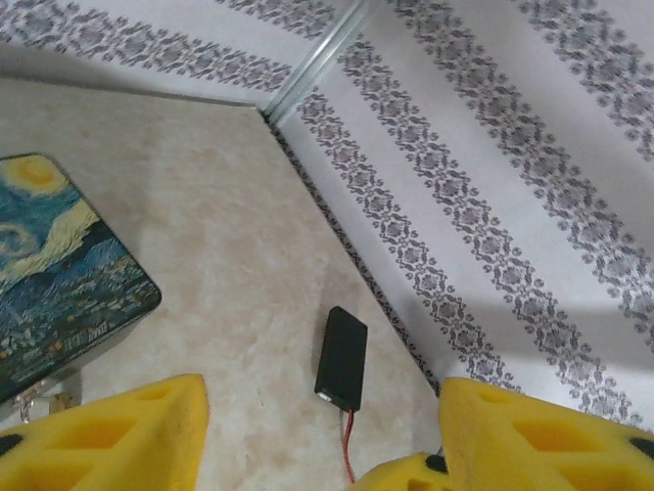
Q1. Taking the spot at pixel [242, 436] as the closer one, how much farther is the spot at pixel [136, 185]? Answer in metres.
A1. 0.086 metres

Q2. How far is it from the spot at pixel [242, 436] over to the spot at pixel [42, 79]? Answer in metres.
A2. 0.512 metres

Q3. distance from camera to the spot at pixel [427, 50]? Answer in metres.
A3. 0.675 metres

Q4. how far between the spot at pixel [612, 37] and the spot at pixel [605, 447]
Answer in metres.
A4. 0.659 metres

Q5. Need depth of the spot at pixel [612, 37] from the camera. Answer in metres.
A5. 0.529 metres

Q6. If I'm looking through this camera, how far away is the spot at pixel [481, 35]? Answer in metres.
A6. 0.621 metres

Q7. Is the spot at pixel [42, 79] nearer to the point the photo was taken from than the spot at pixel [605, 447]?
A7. No

